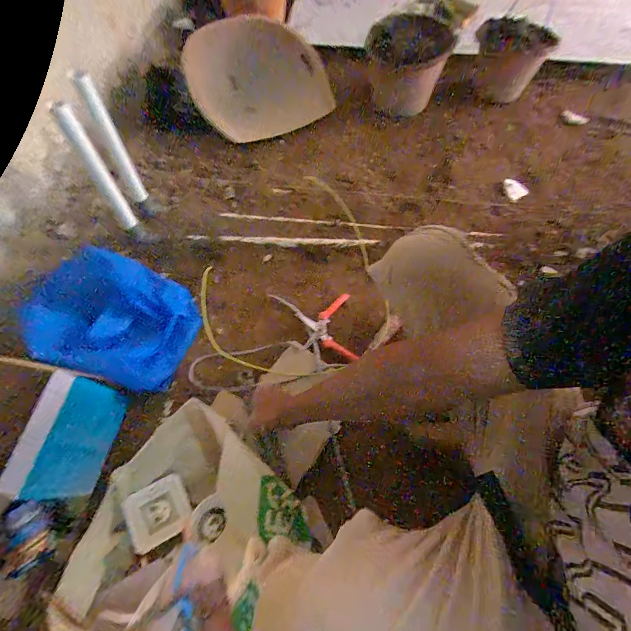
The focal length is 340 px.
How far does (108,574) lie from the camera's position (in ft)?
1.63

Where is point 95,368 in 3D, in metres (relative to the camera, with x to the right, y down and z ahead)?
(-0.399, 0.097, 0.620)

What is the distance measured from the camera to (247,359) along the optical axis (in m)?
0.69

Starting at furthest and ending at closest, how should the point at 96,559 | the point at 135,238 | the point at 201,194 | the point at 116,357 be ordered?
the point at 201,194 → the point at 135,238 → the point at 116,357 → the point at 96,559

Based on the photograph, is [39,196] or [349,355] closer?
[349,355]

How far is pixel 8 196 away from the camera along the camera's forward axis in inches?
29.09

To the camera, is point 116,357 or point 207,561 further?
point 116,357

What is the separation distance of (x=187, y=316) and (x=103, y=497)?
346mm

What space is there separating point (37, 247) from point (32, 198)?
115 millimetres

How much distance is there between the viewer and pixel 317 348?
711mm

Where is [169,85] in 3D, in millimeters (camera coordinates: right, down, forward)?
(-303, -477, 710)

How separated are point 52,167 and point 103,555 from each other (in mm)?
861

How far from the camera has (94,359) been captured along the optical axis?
62.7 centimetres

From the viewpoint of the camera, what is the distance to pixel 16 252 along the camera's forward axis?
2.447 ft

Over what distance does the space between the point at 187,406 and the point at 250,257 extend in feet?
1.27

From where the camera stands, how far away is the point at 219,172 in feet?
2.82

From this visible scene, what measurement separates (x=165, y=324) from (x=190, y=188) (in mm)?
394

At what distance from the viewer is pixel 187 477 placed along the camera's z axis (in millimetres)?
599

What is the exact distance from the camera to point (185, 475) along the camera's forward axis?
59.9 centimetres

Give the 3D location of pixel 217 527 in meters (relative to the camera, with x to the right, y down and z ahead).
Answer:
(-0.158, 0.340, 0.550)

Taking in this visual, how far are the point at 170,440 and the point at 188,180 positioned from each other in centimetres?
63.2

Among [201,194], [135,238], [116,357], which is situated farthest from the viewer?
[201,194]

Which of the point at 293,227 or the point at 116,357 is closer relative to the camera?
the point at 116,357
